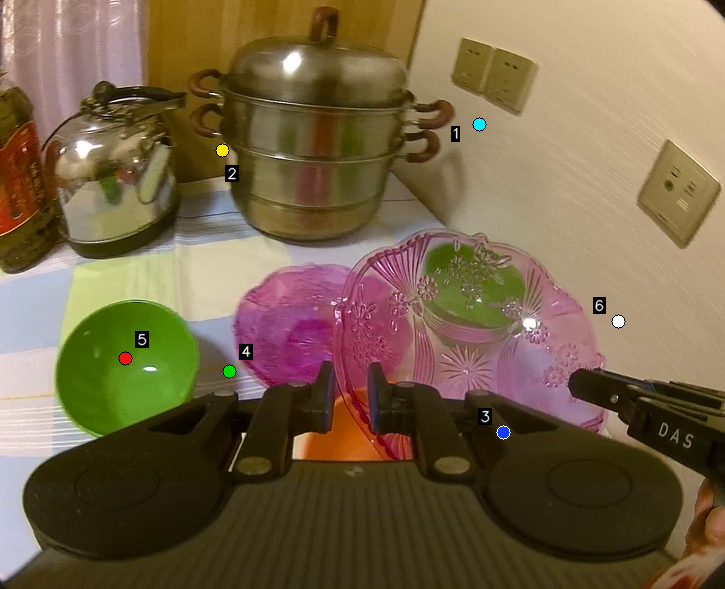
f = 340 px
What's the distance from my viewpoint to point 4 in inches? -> 13
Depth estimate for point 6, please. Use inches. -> 13
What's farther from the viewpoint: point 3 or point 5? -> point 5
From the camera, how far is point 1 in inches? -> 19
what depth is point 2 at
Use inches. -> 22
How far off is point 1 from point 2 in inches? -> 18
